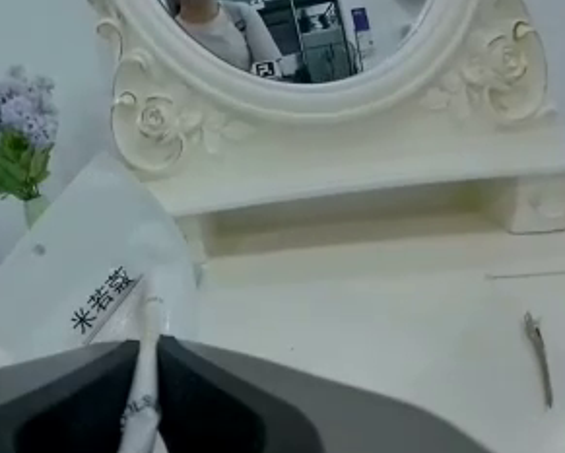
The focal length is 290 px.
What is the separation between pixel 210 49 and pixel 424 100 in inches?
11.32

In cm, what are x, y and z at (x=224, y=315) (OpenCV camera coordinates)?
(-5.2, 8.8, 28.1)

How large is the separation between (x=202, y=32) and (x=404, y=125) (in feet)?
0.967

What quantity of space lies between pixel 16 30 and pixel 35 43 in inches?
2.25

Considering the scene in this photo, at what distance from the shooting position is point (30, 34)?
30.1 centimetres

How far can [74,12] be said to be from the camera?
297mm

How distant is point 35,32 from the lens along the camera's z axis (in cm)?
30.2

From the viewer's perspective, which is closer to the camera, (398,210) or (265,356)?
(265,356)

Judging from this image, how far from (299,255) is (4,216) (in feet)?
2.244

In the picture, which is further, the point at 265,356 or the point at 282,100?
the point at 282,100

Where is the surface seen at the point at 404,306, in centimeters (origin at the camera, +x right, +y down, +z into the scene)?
(11.3, 7.1, 28.0)

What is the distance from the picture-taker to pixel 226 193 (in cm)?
34.1

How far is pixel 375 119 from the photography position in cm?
39.0

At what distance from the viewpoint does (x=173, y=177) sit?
41.8 cm

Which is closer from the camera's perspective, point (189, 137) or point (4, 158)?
point (4, 158)

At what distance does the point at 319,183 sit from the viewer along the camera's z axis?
0.331 m

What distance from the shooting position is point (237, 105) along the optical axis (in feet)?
1.220

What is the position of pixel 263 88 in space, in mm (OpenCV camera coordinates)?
(-16, -178, 365)

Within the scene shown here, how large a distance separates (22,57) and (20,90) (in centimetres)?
21.0

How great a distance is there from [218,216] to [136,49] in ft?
0.905

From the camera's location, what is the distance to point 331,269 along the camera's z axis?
1.118 ft
